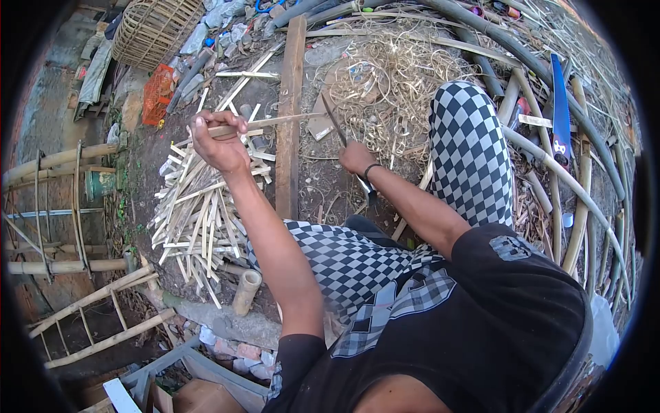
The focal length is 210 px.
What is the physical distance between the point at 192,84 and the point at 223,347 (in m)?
1.50

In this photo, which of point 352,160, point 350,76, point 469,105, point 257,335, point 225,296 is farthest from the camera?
point 225,296

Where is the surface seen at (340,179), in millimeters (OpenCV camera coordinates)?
(46, -79, 708)

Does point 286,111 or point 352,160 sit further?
point 286,111

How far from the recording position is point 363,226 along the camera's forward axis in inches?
26.39

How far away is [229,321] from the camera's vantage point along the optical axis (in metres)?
0.82

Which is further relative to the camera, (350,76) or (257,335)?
(257,335)

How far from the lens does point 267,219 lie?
34.2 centimetres

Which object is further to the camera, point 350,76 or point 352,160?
point 350,76

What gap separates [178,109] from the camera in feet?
3.31

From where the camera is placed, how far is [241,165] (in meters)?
0.31

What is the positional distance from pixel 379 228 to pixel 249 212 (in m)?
0.46

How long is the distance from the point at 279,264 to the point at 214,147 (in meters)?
0.21

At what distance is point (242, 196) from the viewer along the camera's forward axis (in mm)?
319

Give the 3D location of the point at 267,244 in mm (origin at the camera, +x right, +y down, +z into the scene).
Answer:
(-99, 68, 335)

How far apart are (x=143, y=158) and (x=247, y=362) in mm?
1490

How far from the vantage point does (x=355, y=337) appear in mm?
248

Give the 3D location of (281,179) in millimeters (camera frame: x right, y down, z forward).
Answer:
(-158, -82, 714)

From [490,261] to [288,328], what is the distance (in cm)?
31.8

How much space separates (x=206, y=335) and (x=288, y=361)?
3.170 feet

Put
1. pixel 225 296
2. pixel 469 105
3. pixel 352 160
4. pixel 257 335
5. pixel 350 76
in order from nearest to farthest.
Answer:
pixel 469 105 < pixel 352 160 < pixel 350 76 < pixel 257 335 < pixel 225 296

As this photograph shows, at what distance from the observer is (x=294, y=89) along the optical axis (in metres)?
0.69

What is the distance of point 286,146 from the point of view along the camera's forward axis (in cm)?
70.1
